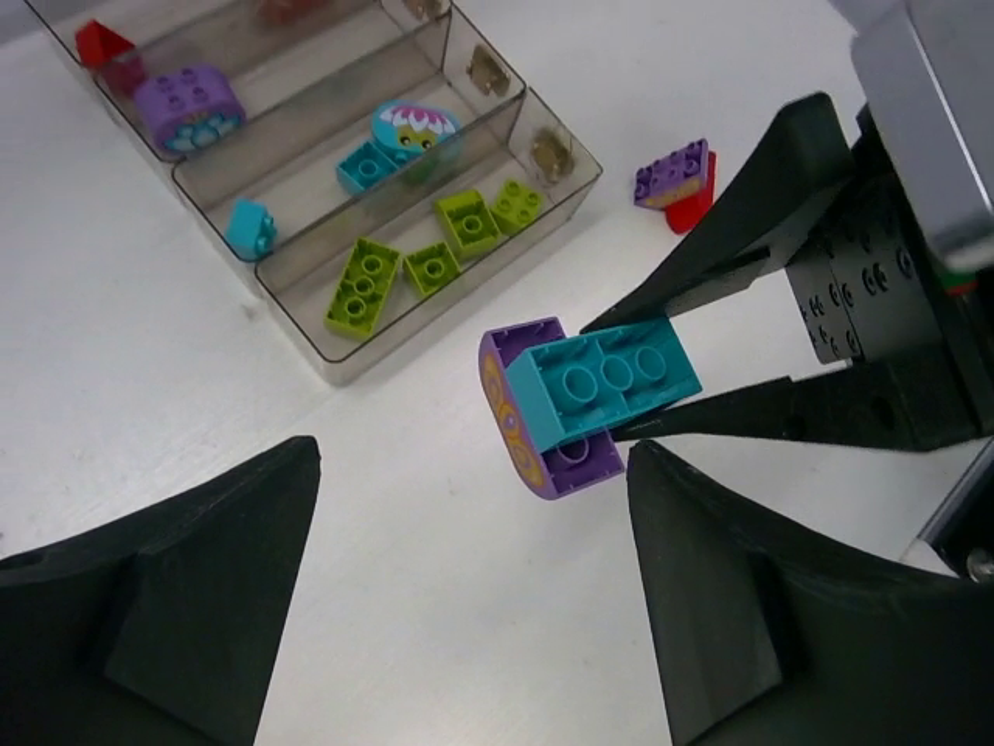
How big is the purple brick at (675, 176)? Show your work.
Actual size ≈ 6.1 cm
Edges: (634, 197), (708, 160)
Apparent size = √((708 − 634)² + (197 − 160)²) = 83 px
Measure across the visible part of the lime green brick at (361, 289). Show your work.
Actual size ≈ 3.1 cm
Edges: (341, 281), (385, 299)
Apparent size = √((385 − 341)² + (299 − 281)²) = 48 px
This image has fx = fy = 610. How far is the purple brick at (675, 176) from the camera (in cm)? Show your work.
Depth = focal length × actual size ÷ apparent size = 610 × 6.1 ÷ 83 = 44.8 cm
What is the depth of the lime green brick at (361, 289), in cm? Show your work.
Depth = focal length × actual size ÷ apparent size = 610 × 3.1 ÷ 48 = 39.4 cm
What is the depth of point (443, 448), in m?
0.407
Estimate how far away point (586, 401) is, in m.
0.199
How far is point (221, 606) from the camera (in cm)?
9.6
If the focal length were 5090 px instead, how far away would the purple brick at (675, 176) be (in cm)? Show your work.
Depth = focal length × actual size ÷ apparent size = 5090 × 6.1 ÷ 83 = 374.1 cm
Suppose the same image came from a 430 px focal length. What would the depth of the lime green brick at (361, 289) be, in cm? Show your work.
Depth = focal length × actual size ÷ apparent size = 430 × 3.1 ÷ 48 = 27.8 cm
